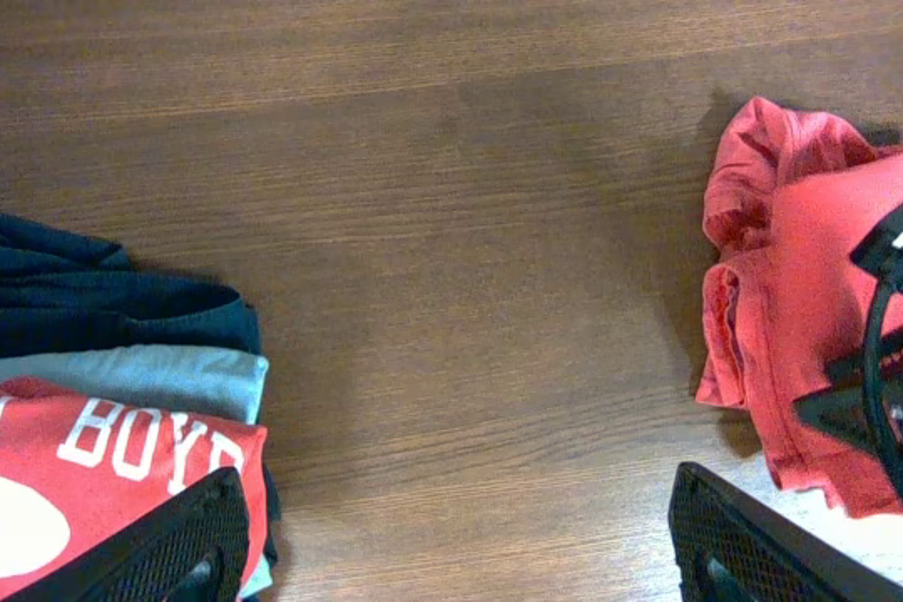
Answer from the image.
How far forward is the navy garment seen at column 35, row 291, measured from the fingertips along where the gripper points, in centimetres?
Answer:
That'd be 24.0 centimetres.
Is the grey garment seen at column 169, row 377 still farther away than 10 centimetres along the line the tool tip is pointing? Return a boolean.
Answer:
True
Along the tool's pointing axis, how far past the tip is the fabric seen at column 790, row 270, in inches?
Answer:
9.4 inches forward.
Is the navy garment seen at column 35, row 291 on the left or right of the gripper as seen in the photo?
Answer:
Left!
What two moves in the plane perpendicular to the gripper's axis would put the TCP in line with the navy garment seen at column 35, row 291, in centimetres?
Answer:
Go 27.3 centimetres left and 7.3 centimetres down.
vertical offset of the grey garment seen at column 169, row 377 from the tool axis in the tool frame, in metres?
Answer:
Go 0.099 metres down.
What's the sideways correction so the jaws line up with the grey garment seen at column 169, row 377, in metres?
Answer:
It comes to 0.164 metres left.
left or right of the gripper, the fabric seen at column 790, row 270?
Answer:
Right, that's it.
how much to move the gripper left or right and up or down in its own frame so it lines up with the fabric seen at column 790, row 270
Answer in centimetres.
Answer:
Go 20.3 centimetres right and 5.8 centimetres down.
